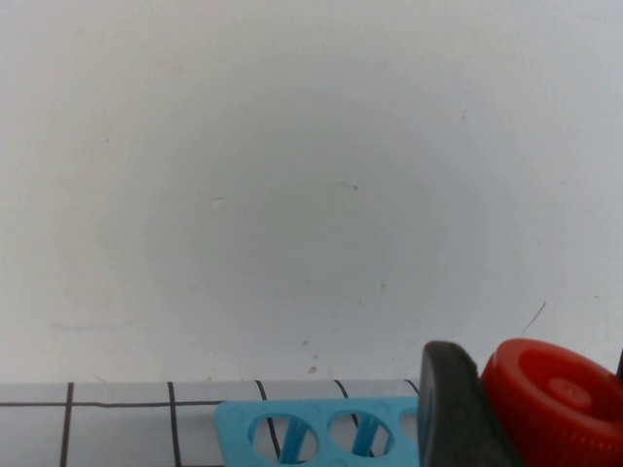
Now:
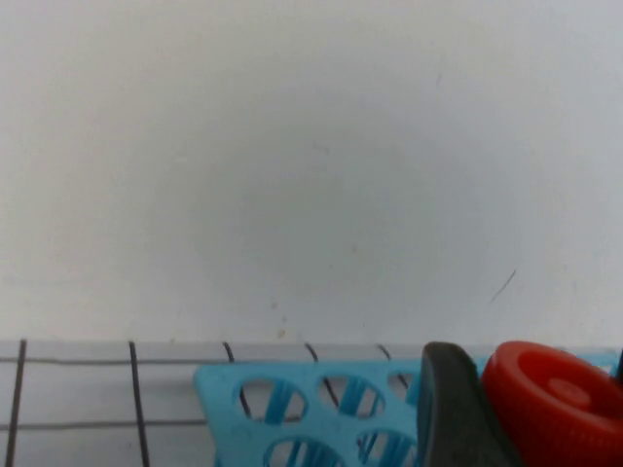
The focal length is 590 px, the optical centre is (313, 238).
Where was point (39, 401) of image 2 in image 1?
[86, 444]
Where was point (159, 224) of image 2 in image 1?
[192, 273]
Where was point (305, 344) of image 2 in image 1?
[334, 381]
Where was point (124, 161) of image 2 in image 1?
[158, 218]
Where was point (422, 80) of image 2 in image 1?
[440, 126]
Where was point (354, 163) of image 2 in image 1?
[377, 207]
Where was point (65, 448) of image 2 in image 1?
out of view
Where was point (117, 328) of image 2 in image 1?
[156, 370]
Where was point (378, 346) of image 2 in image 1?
[406, 381]
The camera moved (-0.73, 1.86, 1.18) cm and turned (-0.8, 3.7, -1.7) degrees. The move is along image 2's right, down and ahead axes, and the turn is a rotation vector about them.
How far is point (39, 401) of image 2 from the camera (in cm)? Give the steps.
Same point in image 1: (86, 444)
Lens distortion: small
With the camera's turn undone = (86, 444) rotated by (0.8, -3.7, 1.7) degrees = (36, 433)
Shift in y = 433 - 401 = 32 px
Pixels from centre = 433 - 238 = 195 px
Depth = (focal length × move down - pixels from centre × move ahead) / shift = (590 × 1.86 - 195 × 1.18) / 32 = (1097.4 - 230.1) / 32 = 867.3 / 32 = 27.1 cm
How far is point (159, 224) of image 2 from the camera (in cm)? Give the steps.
Same point in image 1: (192, 273)
Lens distortion: small
With the camera's turn undone = (192, 273) rotated by (0.8, -3.7, 1.7) degrees = (151, 261)
Shift in y = 261 - 224 = 37 px
Pixels from centre = 261 - 238 = 23 px
Depth = (focal length × move down - pixels from centre × move ahead) / shift = (590 × 1.86 - 23 × 1.18) / 37 = (1097.4 - 27.14) / 37 = 1070.26 / 37 = 28.9 cm
